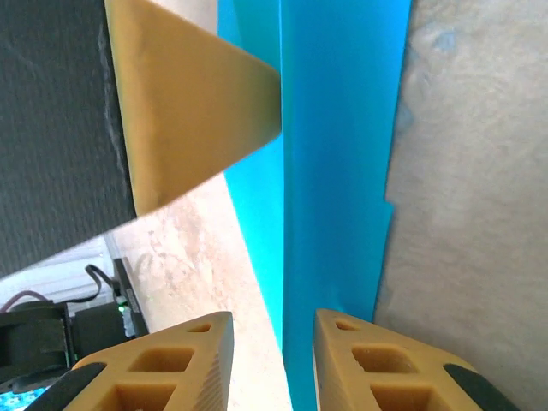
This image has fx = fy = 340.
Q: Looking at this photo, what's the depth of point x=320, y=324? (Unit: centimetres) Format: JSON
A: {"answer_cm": 8.3}
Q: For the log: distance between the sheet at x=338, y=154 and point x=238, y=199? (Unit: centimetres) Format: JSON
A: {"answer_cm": 6.7}
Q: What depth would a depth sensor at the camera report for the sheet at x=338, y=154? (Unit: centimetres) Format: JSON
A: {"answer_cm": 8.8}
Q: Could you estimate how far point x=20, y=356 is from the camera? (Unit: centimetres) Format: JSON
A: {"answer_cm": 33.5}
